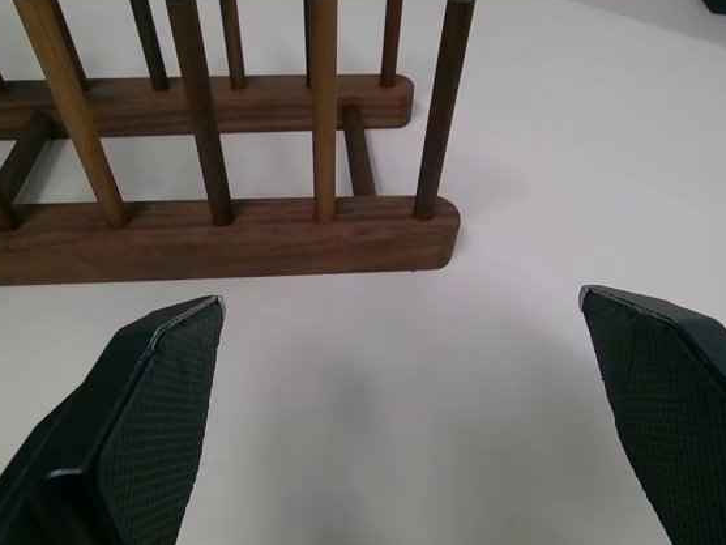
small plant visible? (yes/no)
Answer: No
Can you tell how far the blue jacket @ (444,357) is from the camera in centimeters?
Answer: Not in the image
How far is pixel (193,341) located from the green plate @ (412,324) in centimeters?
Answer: No green plate visible
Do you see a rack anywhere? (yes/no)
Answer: Yes
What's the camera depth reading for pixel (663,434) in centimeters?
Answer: 7.6 cm
